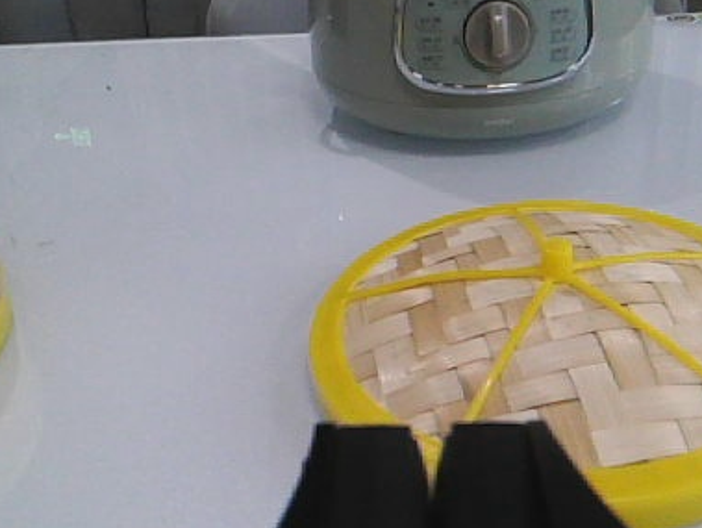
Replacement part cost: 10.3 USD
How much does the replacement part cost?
10.3 USD
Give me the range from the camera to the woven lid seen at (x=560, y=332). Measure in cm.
About 35.9 centimeters.
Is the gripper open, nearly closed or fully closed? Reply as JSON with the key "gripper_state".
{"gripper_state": "nearly closed"}
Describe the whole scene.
A round woven lid with a yellow rim and yellow ribs lies on a pale tabletop, with the black gripper fingers at its near edge. Behind it is a green appliance with a control dial on its front. Part of another yellow-edged object shows at the left side.
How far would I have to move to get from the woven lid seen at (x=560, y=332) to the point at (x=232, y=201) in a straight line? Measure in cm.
26.9 centimeters or so.
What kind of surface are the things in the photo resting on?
They are resting on a smooth, pale grey or white tabletop.
